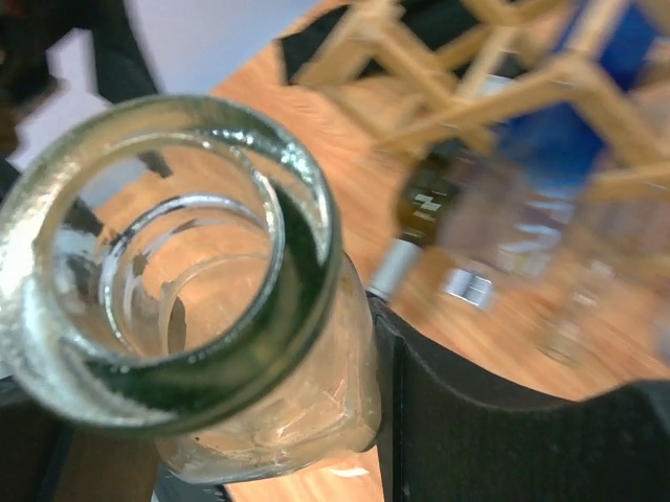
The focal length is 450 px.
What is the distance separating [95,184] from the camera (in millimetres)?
72

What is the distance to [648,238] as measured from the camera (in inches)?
14.97

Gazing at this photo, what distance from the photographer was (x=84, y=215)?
0.236 feet

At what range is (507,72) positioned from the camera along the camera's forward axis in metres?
0.408

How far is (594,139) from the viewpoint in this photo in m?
0.343

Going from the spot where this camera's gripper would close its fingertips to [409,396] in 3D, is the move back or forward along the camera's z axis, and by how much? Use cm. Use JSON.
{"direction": "back", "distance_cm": 5.5}

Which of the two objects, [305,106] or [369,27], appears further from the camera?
[305,106]

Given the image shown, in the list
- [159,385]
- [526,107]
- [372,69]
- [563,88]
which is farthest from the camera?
[372,69]

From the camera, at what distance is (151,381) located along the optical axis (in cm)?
5.9

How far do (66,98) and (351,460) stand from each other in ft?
1.996

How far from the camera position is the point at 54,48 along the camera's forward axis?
224mm

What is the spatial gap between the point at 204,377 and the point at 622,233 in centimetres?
41.6

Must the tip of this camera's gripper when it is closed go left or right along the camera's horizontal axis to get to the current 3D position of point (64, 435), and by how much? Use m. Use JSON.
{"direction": "left", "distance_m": 0.023}

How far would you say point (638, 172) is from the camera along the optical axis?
335 mm

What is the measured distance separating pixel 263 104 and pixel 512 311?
447mm

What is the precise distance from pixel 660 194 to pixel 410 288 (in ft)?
0.772

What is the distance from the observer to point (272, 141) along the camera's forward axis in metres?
0.077

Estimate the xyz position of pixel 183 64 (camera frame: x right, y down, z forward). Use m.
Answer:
(-0.238, -0.294, 0.683)

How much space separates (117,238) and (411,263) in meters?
0.360

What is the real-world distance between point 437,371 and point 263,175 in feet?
0.159

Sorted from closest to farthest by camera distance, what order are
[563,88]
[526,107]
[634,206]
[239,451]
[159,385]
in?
[159,385]
[239,451]
[563,88]
[526,107]
[634,206]

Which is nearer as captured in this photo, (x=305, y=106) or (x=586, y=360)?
(x=586, y=360)

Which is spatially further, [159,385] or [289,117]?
[289,117]

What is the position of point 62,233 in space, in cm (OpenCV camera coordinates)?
(-4.4, -0.3, 6.8)

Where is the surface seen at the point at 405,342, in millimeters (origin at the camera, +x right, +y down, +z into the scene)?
(15, 20, 103)

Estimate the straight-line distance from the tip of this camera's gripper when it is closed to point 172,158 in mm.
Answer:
79

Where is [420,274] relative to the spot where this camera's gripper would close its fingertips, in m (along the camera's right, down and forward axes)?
(0.113, 0.007, 0.359)
